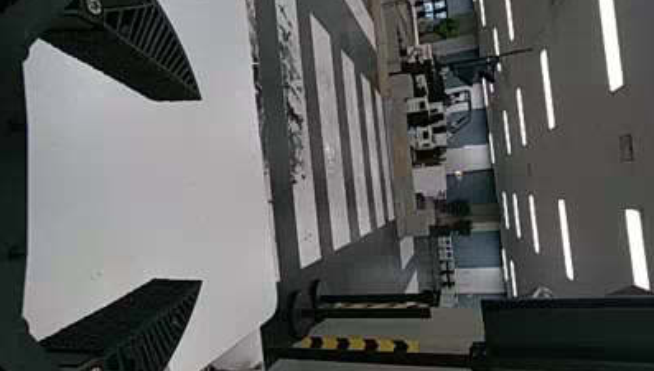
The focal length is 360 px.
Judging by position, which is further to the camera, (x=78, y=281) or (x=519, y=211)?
(x=519, y=211)

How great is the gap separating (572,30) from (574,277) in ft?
11.584

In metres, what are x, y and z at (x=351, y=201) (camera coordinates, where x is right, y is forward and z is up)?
(0.272, 3.997, -0.184)

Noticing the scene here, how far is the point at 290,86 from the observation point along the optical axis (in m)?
2.769

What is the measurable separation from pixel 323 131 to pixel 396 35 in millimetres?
6218

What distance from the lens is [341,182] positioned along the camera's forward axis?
12.214ft

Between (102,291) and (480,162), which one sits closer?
(102,291)

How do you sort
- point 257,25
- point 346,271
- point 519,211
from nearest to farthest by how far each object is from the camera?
point 257,25
point 346,271
point 519,211

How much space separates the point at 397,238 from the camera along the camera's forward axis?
21.305 ft

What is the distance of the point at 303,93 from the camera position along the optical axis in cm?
300.0

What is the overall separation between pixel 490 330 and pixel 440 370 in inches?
33.71

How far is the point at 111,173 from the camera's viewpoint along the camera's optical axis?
41.4 centimetres

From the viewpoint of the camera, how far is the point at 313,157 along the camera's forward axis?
120.60 inches

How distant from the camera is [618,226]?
12.255 feet

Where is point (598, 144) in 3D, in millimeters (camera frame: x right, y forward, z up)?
(3077, 4025, 467)

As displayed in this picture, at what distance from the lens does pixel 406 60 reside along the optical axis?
22.796ft

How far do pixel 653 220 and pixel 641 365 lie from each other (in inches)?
102.88

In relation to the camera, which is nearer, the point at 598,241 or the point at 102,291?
the point at 102,291

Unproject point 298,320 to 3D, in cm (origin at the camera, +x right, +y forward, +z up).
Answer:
(-19.0, 240.4, -91.3)

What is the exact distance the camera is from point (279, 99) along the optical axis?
256.0 cm

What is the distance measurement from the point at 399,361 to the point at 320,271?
59.92 inches

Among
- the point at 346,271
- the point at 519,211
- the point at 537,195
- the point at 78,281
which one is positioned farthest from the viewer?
the point at 519,211

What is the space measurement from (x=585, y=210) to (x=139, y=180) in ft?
18.161
